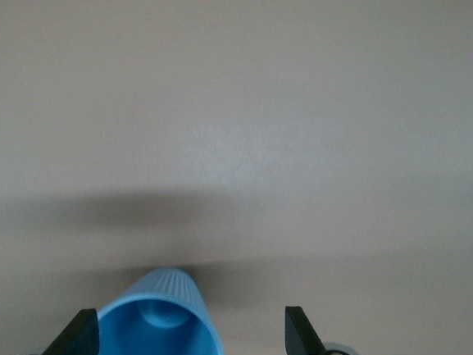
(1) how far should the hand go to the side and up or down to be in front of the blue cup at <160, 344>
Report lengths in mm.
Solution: Left: 31 mm; down: 69 mm.
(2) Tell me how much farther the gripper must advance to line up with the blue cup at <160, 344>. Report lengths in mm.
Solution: 83 mm.
